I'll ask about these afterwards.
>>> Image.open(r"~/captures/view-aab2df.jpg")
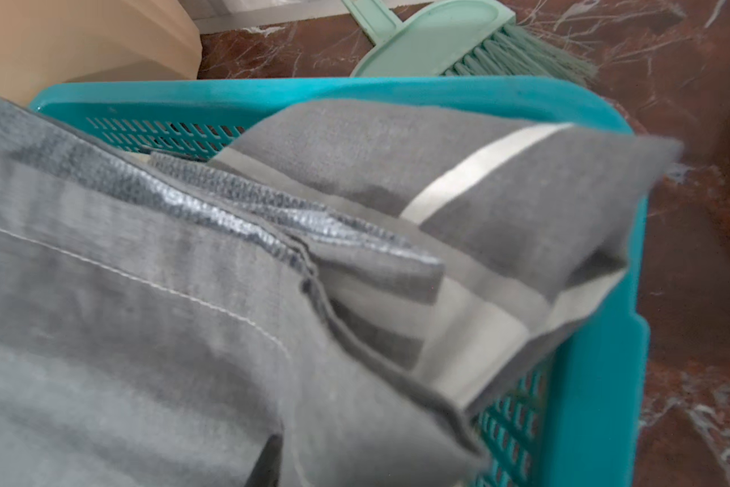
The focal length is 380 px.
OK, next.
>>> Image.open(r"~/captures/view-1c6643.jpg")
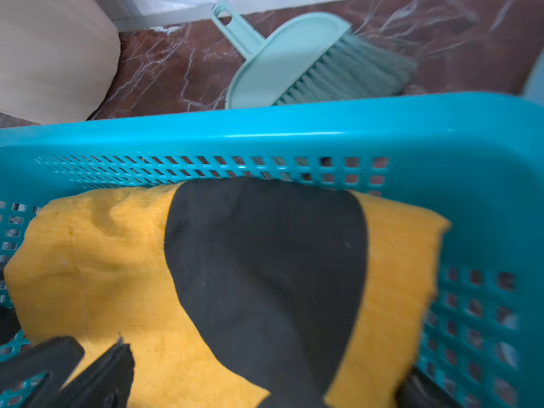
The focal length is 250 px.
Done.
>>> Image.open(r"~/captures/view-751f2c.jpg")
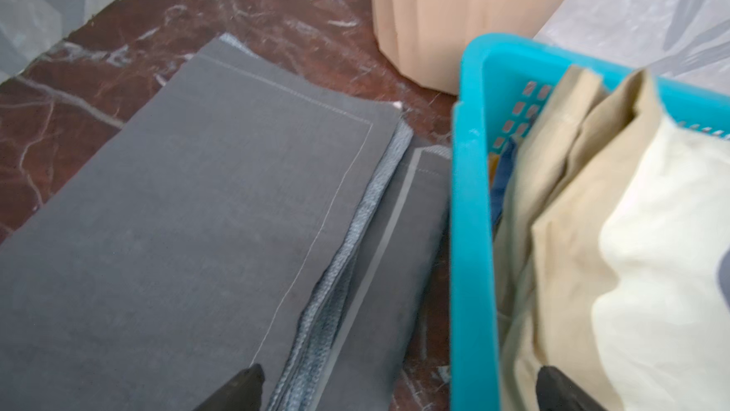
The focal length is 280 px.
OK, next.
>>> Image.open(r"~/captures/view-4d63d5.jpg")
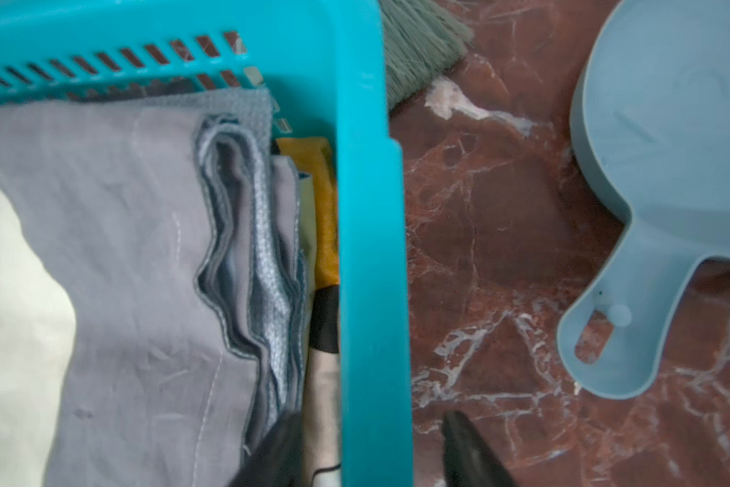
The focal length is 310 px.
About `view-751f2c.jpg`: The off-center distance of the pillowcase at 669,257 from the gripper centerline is 0.160 m to the right.
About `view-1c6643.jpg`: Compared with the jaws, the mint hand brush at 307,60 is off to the right.
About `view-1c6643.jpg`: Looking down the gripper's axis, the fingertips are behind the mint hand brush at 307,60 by 0.182 m.
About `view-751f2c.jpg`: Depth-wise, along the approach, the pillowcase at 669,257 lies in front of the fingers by 0.075 m.
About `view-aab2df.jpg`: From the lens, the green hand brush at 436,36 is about 0.260 m away.
